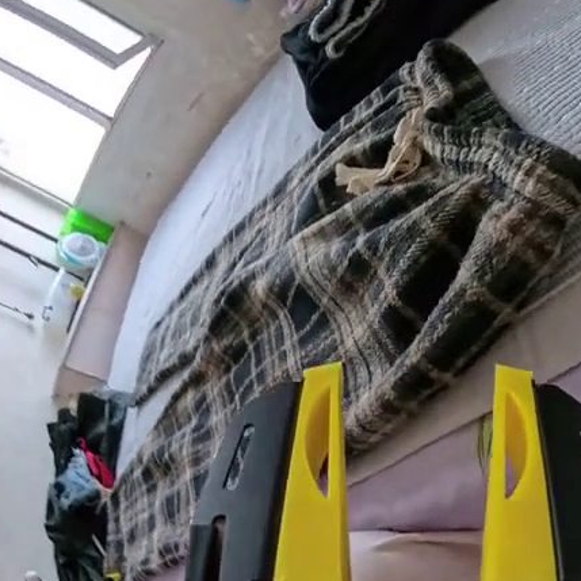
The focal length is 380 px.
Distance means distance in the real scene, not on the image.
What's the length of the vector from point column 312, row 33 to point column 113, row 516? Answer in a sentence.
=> Point column 312, row 33 and point column 113, row 516 sit about 101.2 centimetres from each other.
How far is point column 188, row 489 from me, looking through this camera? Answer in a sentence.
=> The estimated depth of point column 188, row 489 from the camera is 45.9 centimetres.
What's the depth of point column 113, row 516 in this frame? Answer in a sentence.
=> The depth of point column 113, row 516 is 77.5 centimetres.
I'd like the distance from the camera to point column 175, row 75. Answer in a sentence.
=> The camera sees point column 175, row 75 at a depth of 201.5 centimetres.
